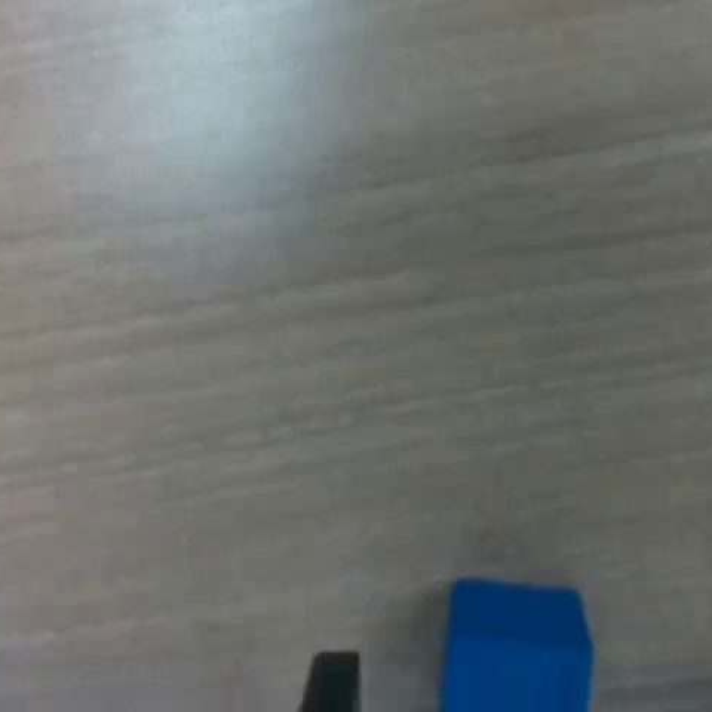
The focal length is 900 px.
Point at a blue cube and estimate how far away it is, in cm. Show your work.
Position in the image: (519, 653)
Opposite edges: (447, 645), (592, 645)
Span in pixels = 592 - 447 = 145 px
True span ≈ 2.5 cm
Distance from the camera = focal length · true span / span in pixels = 900 · 2.5 / 145 = 15.5 cm
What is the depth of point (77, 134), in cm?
17.4
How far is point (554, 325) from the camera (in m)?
0.173
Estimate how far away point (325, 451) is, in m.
0.179
